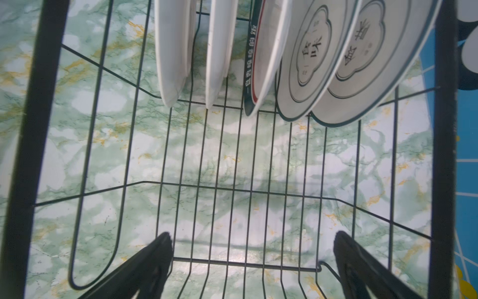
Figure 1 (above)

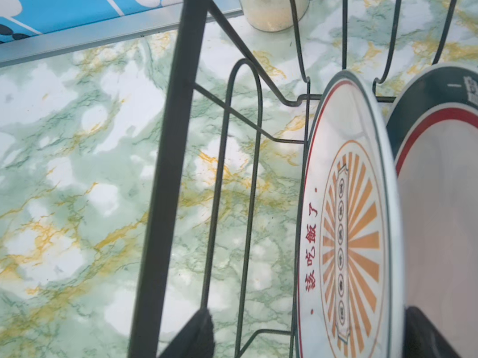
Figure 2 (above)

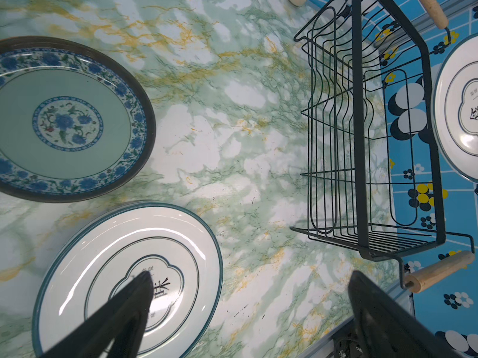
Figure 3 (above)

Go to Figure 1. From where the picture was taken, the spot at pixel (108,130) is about 265mm away.
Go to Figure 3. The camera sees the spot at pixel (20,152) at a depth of 188mm.
